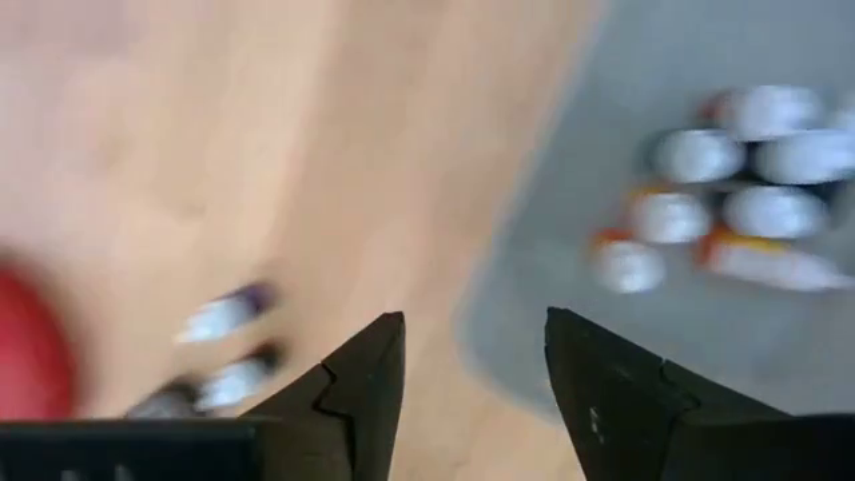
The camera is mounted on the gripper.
i need the depth for the pale grey tray near (x=762, y=338)
Give it in cm.
Answer:
18.5 cm
What's the sideways correction so the jaws line up with the pale grey tray near (x=762, y=338) (cm)?
Answer:
Right 13.3 cm
